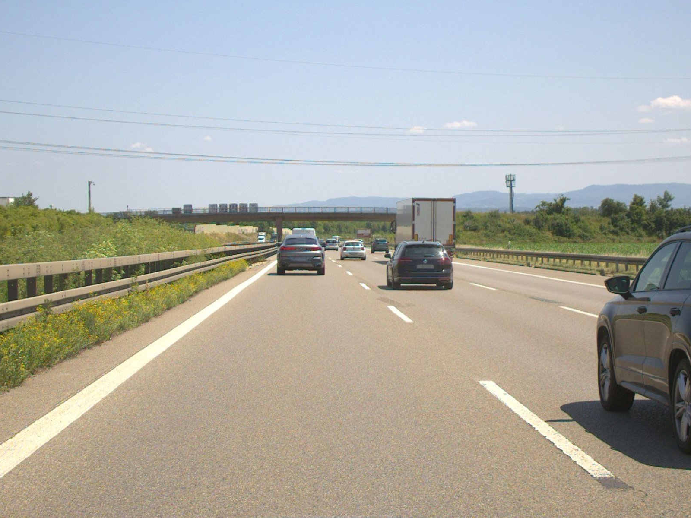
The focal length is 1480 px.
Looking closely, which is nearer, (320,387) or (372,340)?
(320,387)

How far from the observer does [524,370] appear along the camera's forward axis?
16878 mm

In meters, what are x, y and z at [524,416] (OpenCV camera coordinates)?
(1.51, 1.33, 12.57)

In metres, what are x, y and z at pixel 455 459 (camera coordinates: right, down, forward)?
(0.75, 1.36, 10.10)

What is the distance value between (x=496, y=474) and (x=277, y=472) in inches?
55.0

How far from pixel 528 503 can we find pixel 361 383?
287 inches

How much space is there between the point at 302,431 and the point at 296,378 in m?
4.13

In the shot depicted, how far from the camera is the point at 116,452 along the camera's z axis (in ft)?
33.8

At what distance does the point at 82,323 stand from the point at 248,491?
9973mm

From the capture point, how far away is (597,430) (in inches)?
463

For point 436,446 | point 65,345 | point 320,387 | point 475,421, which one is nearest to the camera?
point 436,446

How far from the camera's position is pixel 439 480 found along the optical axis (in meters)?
9.22

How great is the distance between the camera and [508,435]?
37.4ft

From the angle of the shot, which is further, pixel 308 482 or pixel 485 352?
pixel 485 352

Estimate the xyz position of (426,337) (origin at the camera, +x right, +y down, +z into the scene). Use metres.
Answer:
(1.22, 1.17, 22.17)

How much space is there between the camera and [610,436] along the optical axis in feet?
37.4

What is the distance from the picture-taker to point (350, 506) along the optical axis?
27.4 ft

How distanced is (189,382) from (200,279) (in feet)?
75.3

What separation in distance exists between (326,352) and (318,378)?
3.36 meters

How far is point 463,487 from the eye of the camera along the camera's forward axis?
8.90 meters

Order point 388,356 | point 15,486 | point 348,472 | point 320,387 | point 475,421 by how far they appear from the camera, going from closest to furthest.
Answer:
1. point 15,486
2. point 348,472
3. point 475,421
4. point 320,387
5. point 388,356

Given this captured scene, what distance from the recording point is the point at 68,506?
27.2 ft
